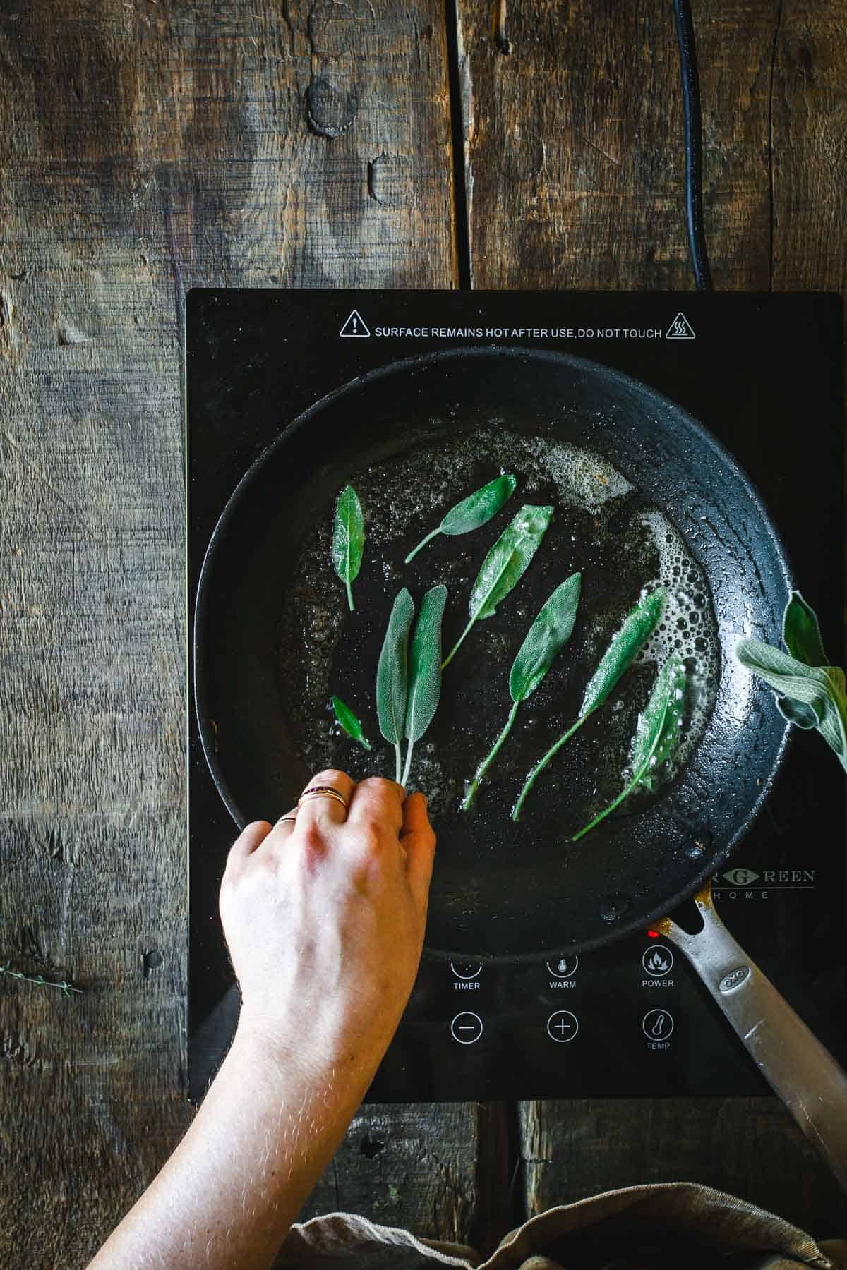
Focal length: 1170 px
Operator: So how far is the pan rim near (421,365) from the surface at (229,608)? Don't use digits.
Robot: Fourteen centimetres.
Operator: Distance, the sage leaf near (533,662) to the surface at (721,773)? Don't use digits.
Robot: Ten centimetres.
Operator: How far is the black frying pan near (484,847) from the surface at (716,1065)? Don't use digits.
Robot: Fourteen centimetres.
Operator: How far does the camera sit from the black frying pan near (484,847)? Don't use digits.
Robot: Fifty-five centimetres.
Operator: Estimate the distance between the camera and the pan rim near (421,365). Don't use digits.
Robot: Fifty-three centimetres.
